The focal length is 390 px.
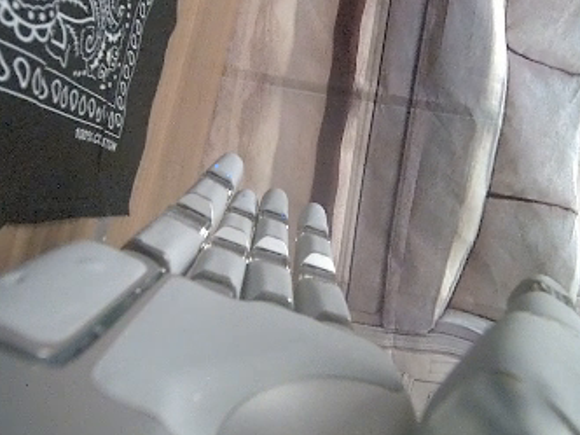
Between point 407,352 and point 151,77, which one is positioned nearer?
point 151,77

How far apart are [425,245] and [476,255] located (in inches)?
2.84

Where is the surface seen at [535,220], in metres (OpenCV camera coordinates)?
(0.335, 0.004, 0.518)

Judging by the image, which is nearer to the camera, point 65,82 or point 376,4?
point 65,82

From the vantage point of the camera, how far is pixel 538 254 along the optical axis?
1.717 feet

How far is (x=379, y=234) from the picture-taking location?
21.24 inches

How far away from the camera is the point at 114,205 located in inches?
11.10

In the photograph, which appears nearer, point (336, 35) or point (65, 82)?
point (65, 82)

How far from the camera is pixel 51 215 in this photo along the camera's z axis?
0.679 feet

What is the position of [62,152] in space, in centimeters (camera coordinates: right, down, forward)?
(-11.6, -3.1, 20.2)

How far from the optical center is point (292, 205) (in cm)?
53.7

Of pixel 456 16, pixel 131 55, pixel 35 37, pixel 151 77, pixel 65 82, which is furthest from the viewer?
pixel 456 16

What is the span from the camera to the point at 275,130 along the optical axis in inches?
21.18

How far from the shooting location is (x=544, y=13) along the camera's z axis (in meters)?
0.541

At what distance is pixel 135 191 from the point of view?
31.7cm

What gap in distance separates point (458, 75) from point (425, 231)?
0.654ft

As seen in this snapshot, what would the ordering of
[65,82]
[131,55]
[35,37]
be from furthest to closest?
[131,55] > [65,82] > [35,37]

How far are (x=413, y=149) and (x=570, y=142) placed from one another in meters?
0.236

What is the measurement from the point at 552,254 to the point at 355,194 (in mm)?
279

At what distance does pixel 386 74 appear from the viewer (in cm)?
52.7

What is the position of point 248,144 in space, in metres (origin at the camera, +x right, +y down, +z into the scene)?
(-0.056, -0.094, 0.538)

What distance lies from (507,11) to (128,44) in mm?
522

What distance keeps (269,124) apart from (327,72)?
10.5cm
